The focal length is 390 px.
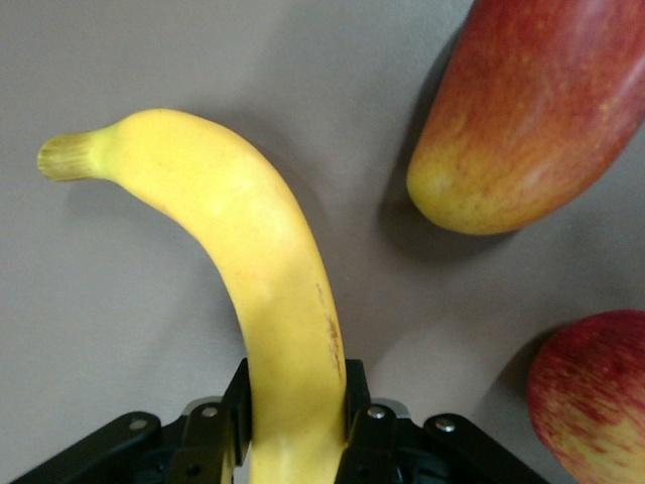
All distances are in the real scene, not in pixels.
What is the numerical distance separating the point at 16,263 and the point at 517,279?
228 millimetres

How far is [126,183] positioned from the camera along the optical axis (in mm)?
134

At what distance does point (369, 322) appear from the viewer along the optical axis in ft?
0.572

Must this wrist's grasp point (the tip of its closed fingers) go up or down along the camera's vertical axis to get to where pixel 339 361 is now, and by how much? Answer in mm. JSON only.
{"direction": "up", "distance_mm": 22}

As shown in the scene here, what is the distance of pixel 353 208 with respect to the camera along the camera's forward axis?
6.63 inches

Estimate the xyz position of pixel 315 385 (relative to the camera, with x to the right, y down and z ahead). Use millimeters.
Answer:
(-3, 47, 132)

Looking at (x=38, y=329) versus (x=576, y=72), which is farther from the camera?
(x=38, y=329)

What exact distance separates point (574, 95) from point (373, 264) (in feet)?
0.309

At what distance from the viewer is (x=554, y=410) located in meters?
0.138

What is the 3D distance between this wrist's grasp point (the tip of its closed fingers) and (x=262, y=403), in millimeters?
32

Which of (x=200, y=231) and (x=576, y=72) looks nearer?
(x=576, y=72)

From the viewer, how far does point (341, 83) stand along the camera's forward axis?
0.534 ft

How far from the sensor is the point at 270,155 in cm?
16.8

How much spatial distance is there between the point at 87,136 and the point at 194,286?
7.4 cm

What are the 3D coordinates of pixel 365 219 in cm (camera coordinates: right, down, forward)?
(1.7, -1.2, 16.9)

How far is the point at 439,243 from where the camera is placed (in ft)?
0.553

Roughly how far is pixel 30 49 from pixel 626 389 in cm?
26.0

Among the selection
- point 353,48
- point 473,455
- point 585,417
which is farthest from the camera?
point 353,48

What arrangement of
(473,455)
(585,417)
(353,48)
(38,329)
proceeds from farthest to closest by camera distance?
(38,329) > (353,48) > (585,417) > (473,455)

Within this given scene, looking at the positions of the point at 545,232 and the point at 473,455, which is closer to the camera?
the point at 473,455

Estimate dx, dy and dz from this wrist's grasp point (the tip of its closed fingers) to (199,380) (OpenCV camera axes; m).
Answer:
(-0.049, 0.001, 0.018)

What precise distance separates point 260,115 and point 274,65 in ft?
0.071

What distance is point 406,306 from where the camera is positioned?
172 mm

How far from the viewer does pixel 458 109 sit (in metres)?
0.122

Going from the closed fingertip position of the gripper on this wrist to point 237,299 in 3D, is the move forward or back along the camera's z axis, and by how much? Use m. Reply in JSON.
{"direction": "back", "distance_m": 0.029}

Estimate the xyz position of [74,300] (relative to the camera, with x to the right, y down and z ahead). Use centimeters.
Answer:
(-11.8, 2.6, 18.1)

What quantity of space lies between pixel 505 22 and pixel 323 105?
75 mm
